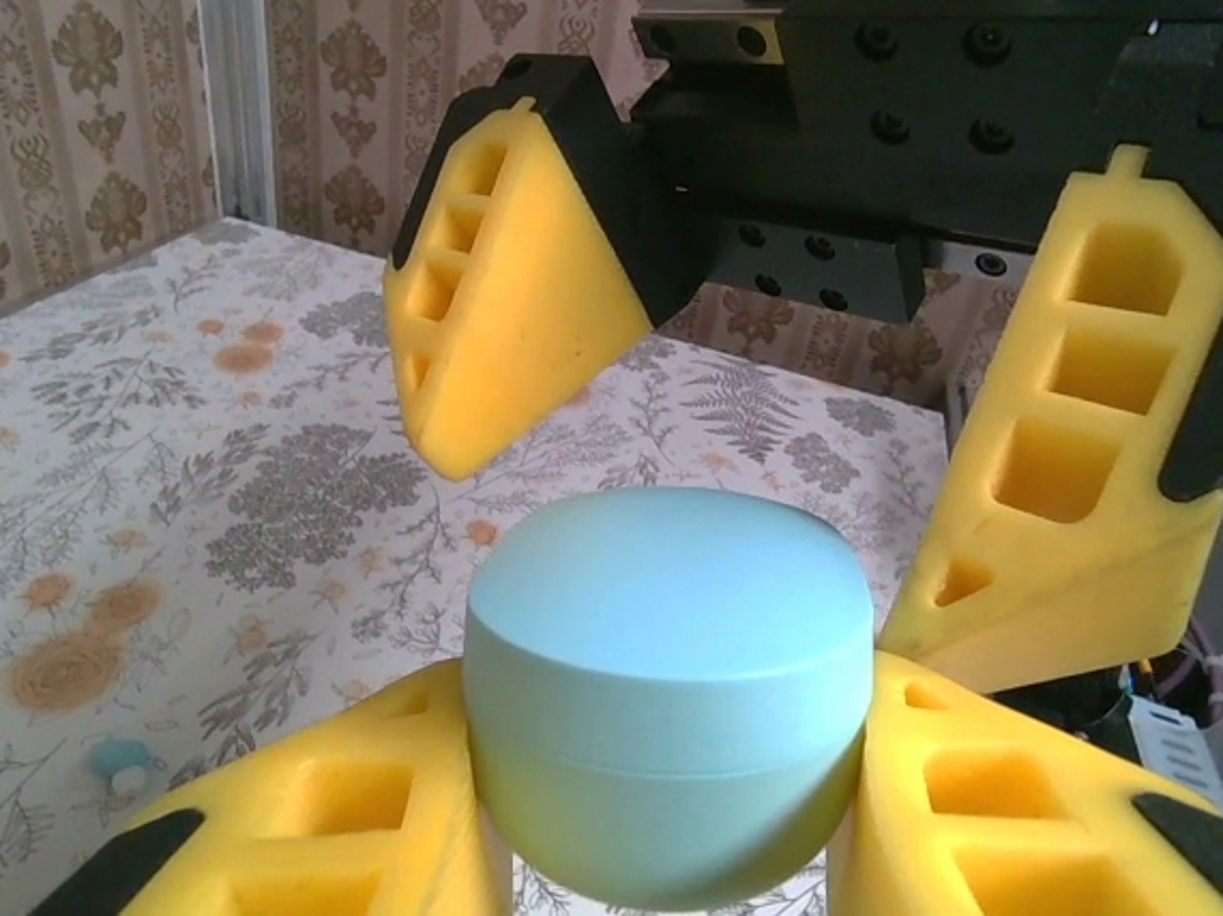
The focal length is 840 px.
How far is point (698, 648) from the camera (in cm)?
6.7
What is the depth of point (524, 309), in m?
0.15
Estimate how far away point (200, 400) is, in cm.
56.5
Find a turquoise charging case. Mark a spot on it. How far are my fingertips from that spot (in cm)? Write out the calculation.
Where the fingertips would meet: pixel (664, 708), depth ≈ 9.4 cm
Turquoise charging case: pixel (672, 638), depth ≈ 6.8 cm
Ahead = object depth − fingertip depth = 6.8 − 9.4 = -2.6 cm
Right of the fingertips ≈ 0.0 cm
Down from the fingertips ≈ -1.5 cm
Distance = √(ahead² + right² + down²) = √((-2.6)² + 0.0² + (-1.5)²) = 3.0 cm
